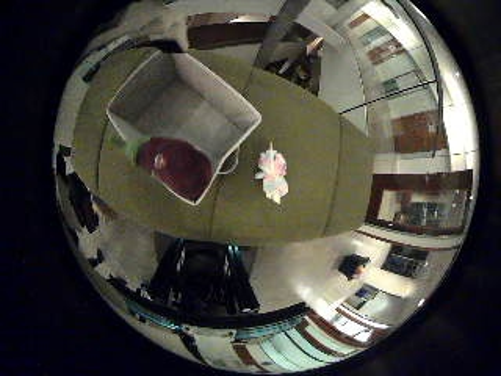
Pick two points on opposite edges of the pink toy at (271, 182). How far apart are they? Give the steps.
True size ≈ 15.4 cm
Opposite edges: (269, 148), (273, 201)
Size in pixels = √((273 − 269)² + (201 − 148)²) = 53 px
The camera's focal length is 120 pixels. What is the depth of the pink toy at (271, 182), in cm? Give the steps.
Depth = focal length × true size ÷ size in pixels = 120 × 15.4 ÷ 53 = 34.9 cm
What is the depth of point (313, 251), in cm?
111.4
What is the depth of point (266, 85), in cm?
44.2
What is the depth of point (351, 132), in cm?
66.0
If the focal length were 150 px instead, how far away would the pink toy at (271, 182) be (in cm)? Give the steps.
Depth = focal length × true size ÷ size in pixels = 150 × 15.4 ÷ 53 = 43.6 cm
